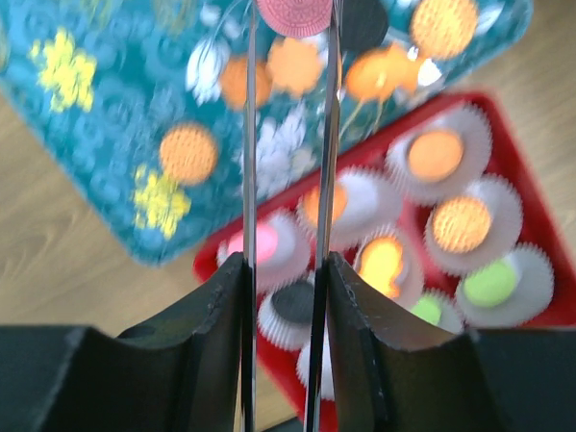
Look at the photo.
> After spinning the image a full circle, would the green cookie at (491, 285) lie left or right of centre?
right
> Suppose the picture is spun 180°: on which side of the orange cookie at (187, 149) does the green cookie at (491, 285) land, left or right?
left
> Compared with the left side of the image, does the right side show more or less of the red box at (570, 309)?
more
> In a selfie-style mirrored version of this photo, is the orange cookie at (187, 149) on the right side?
yes
